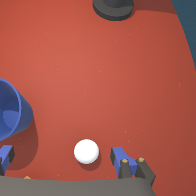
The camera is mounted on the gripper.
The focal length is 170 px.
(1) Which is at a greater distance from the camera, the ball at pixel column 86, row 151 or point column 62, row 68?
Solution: Probably point column 62, row 68.
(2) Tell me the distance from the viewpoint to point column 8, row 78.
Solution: 28.6 centimetres, roughly.
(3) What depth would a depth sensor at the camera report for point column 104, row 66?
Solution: The camera is 30.3 centimetres from point column 104, row 66.
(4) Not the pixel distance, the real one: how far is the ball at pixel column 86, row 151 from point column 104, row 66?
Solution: Estimated: 15.6 centimetres.
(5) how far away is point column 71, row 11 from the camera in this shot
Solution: I'd estimate 32.1 centimetres.
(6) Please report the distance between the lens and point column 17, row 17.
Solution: 31.3 centimetres from the camera.
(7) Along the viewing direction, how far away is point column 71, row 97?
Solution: That's 28.8 centimetres.
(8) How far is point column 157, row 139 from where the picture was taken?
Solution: The depth is 28.5 centimetres.
